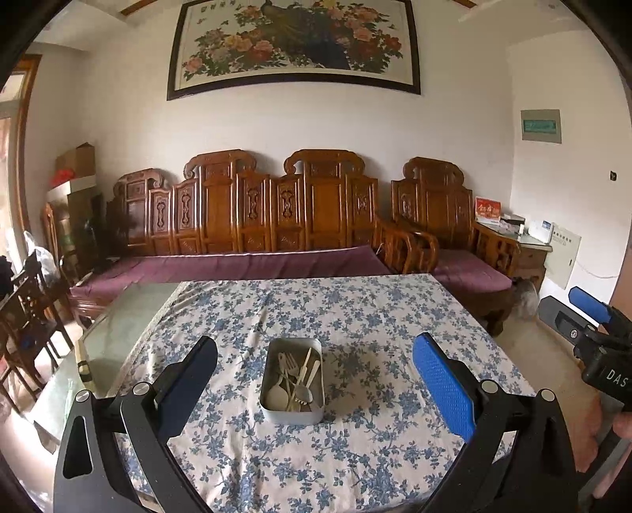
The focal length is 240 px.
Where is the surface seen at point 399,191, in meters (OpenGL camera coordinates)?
(0.575, 0.529, -1.542)

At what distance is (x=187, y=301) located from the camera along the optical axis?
78.7 cm

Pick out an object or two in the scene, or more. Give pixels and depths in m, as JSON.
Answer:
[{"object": "tabletop", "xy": [355, 453], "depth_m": 0.340}, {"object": "grey rectangular container", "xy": [292, 381], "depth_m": 0.499}, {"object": "carved wooden sofa", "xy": [252, 213], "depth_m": 1.512}]

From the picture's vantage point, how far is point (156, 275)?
1.219 metres

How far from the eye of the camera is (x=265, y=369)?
1.556 feet

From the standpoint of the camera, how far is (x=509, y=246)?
120.2 centimetres

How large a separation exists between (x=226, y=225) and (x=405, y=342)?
1.321 metres

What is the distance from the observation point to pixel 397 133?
1436 millimetres

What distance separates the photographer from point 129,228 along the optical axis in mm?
1465

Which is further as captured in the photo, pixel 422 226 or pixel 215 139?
pixel 422 226

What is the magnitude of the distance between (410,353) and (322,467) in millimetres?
372

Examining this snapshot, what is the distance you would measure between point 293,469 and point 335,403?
17.4 cm

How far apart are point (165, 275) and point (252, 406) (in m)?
1.107

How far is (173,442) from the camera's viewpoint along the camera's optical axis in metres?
0.320

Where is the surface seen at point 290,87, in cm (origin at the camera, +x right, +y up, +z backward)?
(-16.8, 120.2, -127.8)

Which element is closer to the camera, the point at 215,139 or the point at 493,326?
the point at 493,326

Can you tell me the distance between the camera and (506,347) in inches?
46.06
